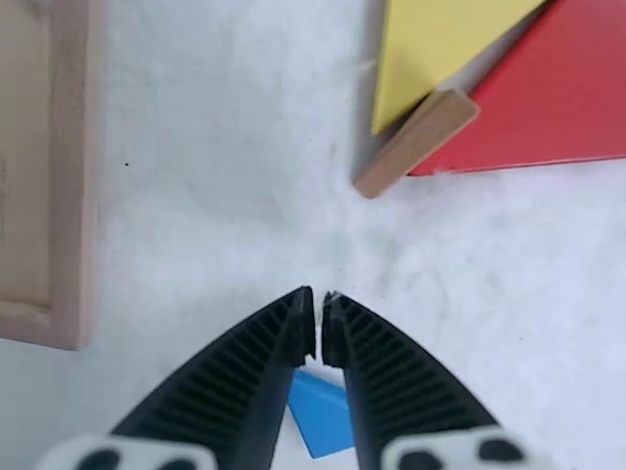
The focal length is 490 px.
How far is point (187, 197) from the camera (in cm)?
15.2
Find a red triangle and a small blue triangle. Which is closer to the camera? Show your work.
Red triangle: pixel (580, 92), depth ~ 13.0 cm
Small blue triangle: pixel (318, 404), depth ~ 16.4 cm
Depths: 13.0 < 16.4
Closer: red triangle
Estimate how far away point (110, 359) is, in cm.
17.2
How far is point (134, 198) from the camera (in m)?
0.153
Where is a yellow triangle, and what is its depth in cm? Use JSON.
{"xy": [446, 16], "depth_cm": 12.7}
